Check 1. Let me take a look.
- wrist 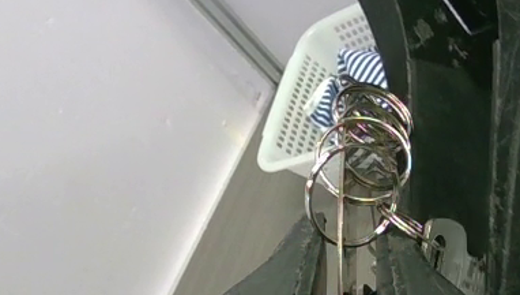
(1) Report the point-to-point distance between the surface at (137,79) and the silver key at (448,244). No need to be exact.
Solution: 762 mm.
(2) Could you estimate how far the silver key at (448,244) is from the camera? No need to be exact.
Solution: 151 mm.
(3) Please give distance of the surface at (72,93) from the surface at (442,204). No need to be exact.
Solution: 717 mm.
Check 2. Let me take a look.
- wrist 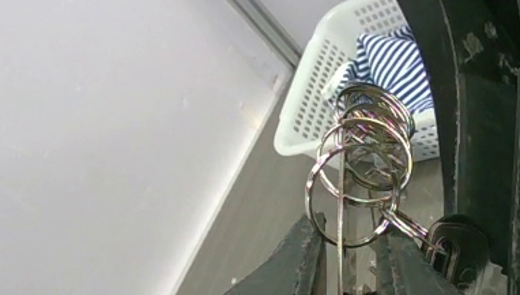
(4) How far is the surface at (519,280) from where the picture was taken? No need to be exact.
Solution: 125 mm.
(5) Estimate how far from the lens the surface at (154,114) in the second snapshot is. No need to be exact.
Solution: 867 mm.
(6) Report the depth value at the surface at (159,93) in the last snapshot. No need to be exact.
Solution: 872 mm.
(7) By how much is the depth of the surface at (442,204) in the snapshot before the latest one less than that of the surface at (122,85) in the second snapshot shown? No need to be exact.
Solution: 681 mm.
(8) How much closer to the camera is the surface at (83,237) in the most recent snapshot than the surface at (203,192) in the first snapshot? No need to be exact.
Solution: 135 mm.
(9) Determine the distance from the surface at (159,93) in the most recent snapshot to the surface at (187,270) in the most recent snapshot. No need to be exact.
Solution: 252 mm.
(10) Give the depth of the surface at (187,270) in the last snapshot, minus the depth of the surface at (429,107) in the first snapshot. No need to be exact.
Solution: 675 mm.
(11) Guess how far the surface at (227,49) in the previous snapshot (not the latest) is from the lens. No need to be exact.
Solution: 983 mm.
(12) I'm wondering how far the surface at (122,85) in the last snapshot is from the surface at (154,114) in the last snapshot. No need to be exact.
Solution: 59 mm.
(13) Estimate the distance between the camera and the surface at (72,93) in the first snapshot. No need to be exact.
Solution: 809 mm.
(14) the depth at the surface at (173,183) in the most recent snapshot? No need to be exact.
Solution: 879 mm.
